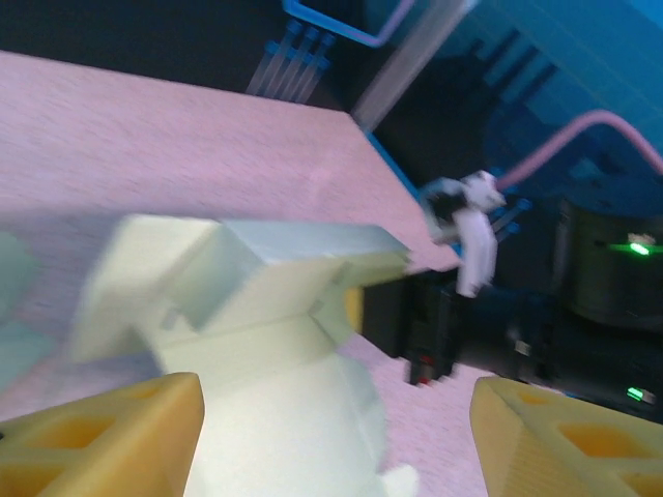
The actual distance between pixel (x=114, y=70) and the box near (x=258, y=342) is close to 41.7 cm.
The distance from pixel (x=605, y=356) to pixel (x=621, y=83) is 53.5 cm.
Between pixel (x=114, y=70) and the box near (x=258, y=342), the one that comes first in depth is the box near (x=258, y=342).
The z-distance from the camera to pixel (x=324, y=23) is 61.1 cm.
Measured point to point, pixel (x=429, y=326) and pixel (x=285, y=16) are 50.9 cm apart.
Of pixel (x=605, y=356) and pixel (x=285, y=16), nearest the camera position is pixel (x=605, y=356).
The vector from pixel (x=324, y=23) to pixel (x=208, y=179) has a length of 32.7 cm.
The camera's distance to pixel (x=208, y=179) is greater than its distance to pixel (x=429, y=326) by 22.9 cm.
